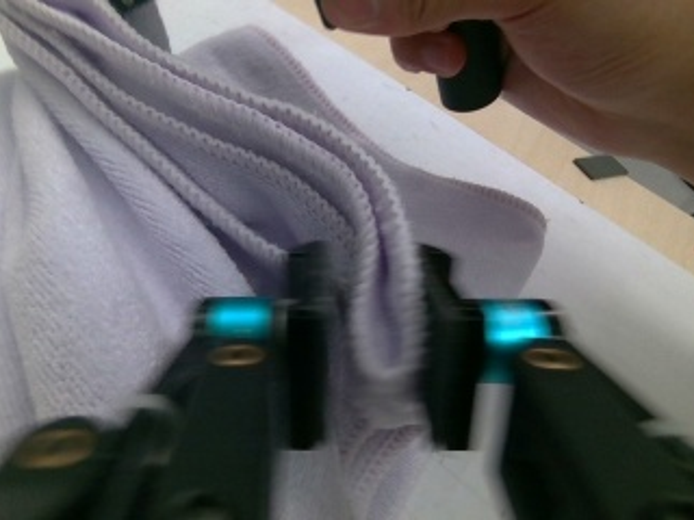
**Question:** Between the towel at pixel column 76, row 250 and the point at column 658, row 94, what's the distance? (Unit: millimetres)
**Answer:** 159 millimetres

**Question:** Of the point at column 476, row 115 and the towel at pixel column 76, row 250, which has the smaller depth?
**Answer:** The towel at pixel column 76, row 250

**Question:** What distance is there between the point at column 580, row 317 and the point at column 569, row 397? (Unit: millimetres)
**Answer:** 178 millimetres

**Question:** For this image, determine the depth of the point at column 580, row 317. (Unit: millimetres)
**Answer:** 225 millimetres

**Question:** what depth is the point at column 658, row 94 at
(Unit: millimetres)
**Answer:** 135 millimetres

